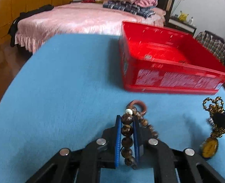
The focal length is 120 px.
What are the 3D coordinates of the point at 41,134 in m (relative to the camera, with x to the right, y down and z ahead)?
(-0.101, 0.059, 0.138)

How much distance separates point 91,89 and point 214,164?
9.68 inches

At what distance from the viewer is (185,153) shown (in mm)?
56

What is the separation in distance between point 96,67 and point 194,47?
31.2 centimetres

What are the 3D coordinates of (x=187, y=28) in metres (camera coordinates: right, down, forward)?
(1.168, -1.026, 1.425)

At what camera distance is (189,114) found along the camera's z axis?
17.7cm

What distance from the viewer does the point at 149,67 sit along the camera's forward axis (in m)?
0.17

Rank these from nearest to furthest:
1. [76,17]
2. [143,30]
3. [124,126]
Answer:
1. [124,126]
2. [143,30]
3. [76,17]

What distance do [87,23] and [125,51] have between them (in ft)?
1.91

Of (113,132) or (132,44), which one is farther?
(132,44)

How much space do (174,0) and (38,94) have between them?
245.2 centimetres

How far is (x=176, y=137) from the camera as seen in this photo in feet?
0.48

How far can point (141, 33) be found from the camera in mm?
333

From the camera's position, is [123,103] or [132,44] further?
[132,44]

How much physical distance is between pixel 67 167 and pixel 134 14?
136.4 centimetres

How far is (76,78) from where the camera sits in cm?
21.9

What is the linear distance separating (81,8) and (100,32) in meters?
0.89

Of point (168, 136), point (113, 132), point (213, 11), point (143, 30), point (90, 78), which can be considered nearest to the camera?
point (113, 132)

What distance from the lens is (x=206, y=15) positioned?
1320 mm

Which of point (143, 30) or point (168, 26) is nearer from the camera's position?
point (143, 30)

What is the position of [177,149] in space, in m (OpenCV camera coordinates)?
(0.089, 0.082, 0.135)

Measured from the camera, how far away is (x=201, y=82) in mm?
185

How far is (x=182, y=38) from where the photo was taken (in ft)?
1.09
